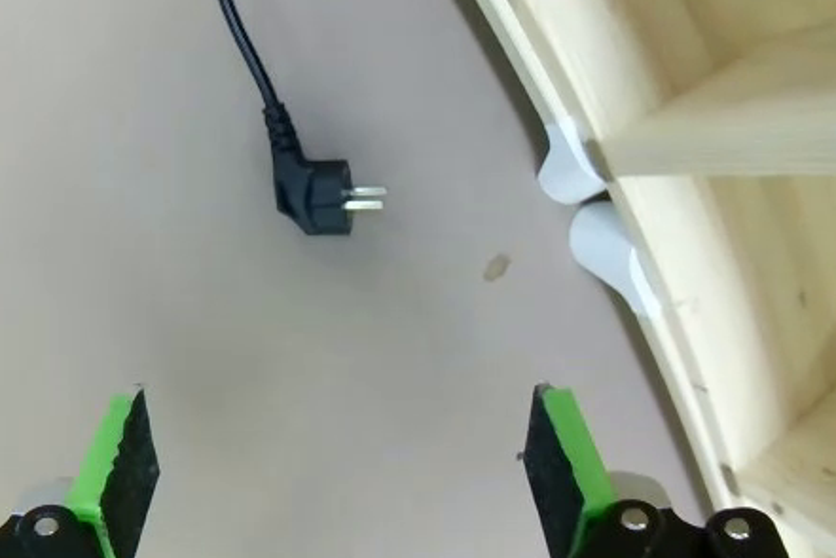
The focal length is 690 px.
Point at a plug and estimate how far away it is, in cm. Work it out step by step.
Location: (315, 194)
Edges: (281, 210), (323, 159)
Span in pixels = √((323 − 281)² + (210 − 159)²) = 66 px
Actual span ≈ 3.1 cm
Distance from the camera = focal length × actual span / span in pixels = 690 × 3.1 / 66 = 32.4 cm
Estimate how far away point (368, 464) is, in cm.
34.8
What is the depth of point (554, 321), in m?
0.35
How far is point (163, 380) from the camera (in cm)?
34.0
